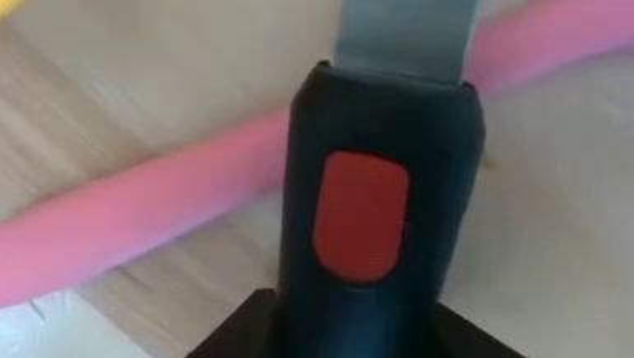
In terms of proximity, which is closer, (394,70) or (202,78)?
(394,70)

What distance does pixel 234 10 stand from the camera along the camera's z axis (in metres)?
0.094

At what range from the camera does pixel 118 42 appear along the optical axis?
9.8 cm

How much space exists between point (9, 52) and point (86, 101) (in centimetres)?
1.7

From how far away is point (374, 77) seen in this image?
73 millimetres

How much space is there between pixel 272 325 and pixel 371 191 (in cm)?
2.8

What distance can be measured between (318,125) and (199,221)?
4.1 centimetres

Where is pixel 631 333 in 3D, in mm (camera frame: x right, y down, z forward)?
(62, 31, 107)

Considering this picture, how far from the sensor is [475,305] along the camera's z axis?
0.108m

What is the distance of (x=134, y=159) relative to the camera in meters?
0.105

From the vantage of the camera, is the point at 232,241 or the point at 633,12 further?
the point at 232,241

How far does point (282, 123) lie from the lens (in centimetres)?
9.7

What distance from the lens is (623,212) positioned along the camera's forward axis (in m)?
0.099

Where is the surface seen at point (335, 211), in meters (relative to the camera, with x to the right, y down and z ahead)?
(0.002, 0.005, 0.074)

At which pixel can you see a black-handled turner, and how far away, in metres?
[376, 236], 0.074 metres

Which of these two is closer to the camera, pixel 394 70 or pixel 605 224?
pixel 394 70

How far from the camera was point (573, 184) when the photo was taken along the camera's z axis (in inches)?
3.87

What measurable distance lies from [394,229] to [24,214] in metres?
0.079
